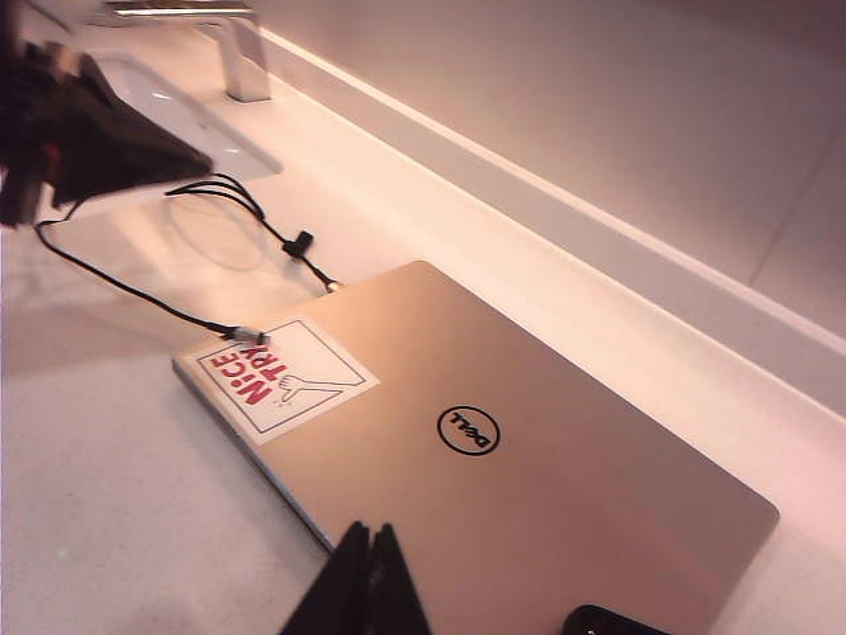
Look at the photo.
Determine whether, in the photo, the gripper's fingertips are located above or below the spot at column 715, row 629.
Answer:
above
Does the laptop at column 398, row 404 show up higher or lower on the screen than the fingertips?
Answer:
higher
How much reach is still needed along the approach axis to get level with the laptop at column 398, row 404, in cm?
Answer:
approx. 24 cm
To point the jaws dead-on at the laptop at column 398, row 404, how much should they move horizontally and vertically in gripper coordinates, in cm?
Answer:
2 cm left, then 17 cm down
